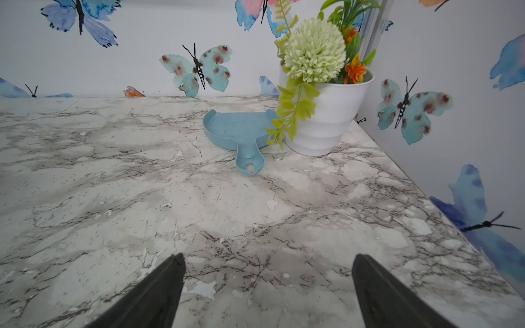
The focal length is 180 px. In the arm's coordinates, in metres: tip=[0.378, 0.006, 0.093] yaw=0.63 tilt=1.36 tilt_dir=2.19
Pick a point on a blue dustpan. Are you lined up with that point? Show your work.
Blue dustpan: at (241, 127)
Spot straight below the gripper: (258, 318)
Error right in the image ~ -0.042 m
Error up in the image ~ 0.265 m
Image right, in the arm's axes = (cos(yaw), sin(yaw)) = (cos(0.63), sin(0.63)) = (0.808, 0.589)
Image up, in the arm's axes = (-sin(yaw), cos(yaw)) = (-0.589, 0.808)
Move = error right * image right + error up * image up = -0.042 * (0.808, 0.589) + 0.265 * (-0.589, 0.808) = (-0.190, 0.189) m
Target = tip + move = (0.378, 0.006) + (-0.190, 0.189) = (0.188, 0.195) m
Length of the move = sqrt((-0.190)**2 + 0.189**2) = 0.268 m
Lined up (within 0.02 m)? 0.268 >= 0.02, so no
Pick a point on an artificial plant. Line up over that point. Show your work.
Artificial plant: at (327, 113)
Spot straight below the gripper: (258, 318)
Error right in the image ~ 0.076 m
Error up in the image ~ 0.174 m
Image right, in the arm's axes = (cos(yaw), sin(yaw)) = (cos(0.63), sin(0.63)) = (0.808, 0.589)
Image up, in the arm's axes = (-sin(yaw), cos(yaw)) = (-0.589, 0.808)
Move = error right * image right + error up * image up = 0.076 * (0.808, 0.589) + 0.174 * (-0.589, 0.808) = (-0.041, 0.185) m
Target = tip + move = (0.378, 0.006) + (-0.041, 0.185) = (0.337, 0.191) m
Length of the move = sqrt((-0.041)**2 + 0.185**2) = 0.189 m
Lined up before the move (within 0.02 m)? 0.189 >= 0.02, so no
